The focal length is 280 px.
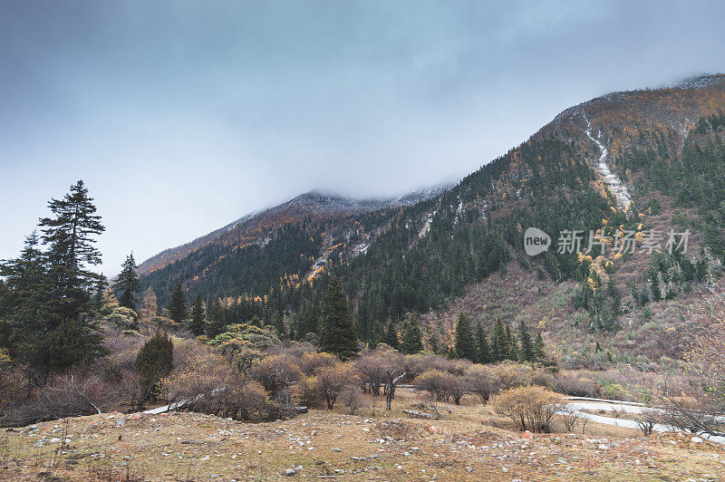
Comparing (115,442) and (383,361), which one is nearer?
(115,442)

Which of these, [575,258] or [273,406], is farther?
[575,258]

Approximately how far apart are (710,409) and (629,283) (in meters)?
67.7

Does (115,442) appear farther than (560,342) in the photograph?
No

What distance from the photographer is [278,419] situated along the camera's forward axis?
64.4ft

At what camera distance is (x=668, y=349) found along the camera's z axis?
146ft

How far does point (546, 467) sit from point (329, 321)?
1183 inches

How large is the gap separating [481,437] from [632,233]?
90.1 m

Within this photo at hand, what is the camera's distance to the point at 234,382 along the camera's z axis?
18.3 m

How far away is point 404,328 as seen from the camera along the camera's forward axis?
56.4m

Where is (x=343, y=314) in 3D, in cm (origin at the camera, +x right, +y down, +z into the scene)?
(-245, 975, 3716)

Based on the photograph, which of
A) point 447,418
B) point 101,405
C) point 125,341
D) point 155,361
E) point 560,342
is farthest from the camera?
point 560,342

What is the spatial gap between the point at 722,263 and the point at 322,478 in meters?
86.8

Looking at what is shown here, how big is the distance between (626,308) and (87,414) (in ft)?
268

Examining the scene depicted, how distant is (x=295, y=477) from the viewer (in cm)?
825

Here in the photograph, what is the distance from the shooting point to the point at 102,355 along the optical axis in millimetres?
22328

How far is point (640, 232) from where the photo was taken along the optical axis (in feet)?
241

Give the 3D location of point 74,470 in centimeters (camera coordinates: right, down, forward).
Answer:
(-762, 608, 745)

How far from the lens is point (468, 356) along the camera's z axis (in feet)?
165

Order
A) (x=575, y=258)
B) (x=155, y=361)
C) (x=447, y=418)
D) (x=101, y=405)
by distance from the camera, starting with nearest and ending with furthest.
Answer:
(x=101, y=405), (x=155, y=361), (x=447, y=418), (x=575, y=258)

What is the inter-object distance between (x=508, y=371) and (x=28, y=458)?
1511 inches

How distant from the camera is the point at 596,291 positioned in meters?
64.3

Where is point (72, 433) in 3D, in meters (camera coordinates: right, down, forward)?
(-11.39, 7.55, 11.05)
